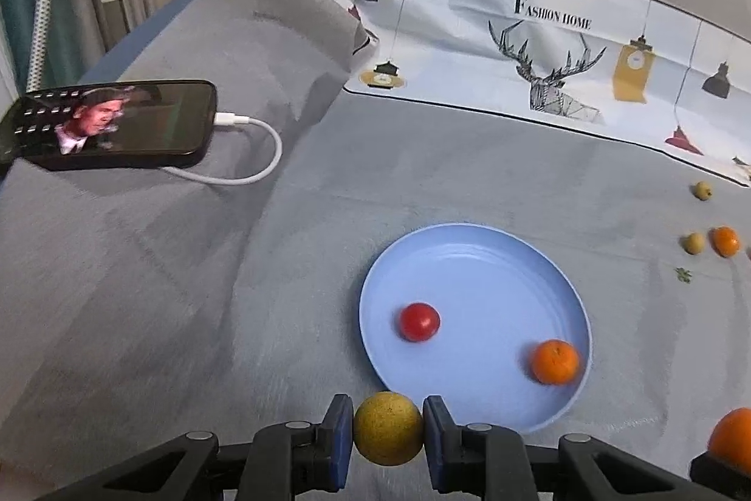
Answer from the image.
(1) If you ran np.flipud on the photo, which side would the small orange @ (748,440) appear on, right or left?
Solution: right
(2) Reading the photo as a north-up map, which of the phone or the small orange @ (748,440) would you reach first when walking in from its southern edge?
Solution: the small orange
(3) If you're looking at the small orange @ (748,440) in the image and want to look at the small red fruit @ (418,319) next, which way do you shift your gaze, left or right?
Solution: left
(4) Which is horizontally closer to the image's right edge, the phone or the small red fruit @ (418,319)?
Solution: the small red fruit
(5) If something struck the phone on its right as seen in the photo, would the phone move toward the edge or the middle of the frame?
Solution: the edge
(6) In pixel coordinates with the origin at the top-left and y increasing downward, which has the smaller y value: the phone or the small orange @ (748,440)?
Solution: the phone
